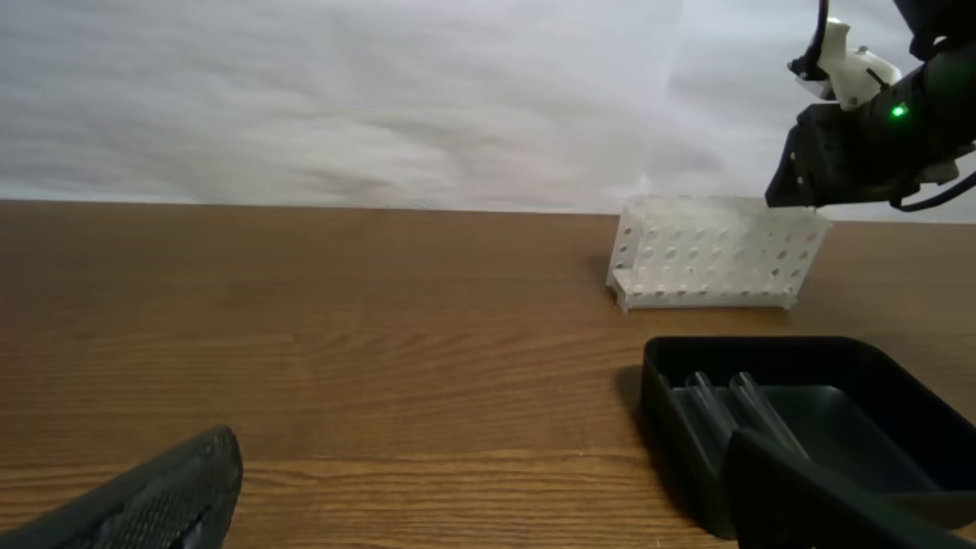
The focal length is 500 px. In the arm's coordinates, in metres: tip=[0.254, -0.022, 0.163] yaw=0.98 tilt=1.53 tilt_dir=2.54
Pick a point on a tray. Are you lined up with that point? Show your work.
Tray: at (900, 380)
Where the gripper would land, going straight down: below the image
Offset right in the image ≈ 0.292 m
Offset up in the image ≈ 0.213 m
Image right, in the arm's axes = (cos(yaw), sin(yaw)) = (cos(0.98), sin(0.98)) = (0.557, 0.830)
Image up, in the arm's axes = (-sin(yaw), cos(yaw)) = (-0.830, 0.557)
Move = offset right * image right + offset up * image up = 0.292 * (0.557, 0.830) + 0.213 * (-0.830, 0.557) = (-0.014, 0.361) m
Target = tip + move = (0.254, -0.022) + (-0.014, 0.361) = (0.240, 0.339) m
Length of the move = sqrt((-0.014)^2 + 0.361^2) = 0.361 m
Lined up (within 0.02 m)? 0.361 >= 0.02, so no
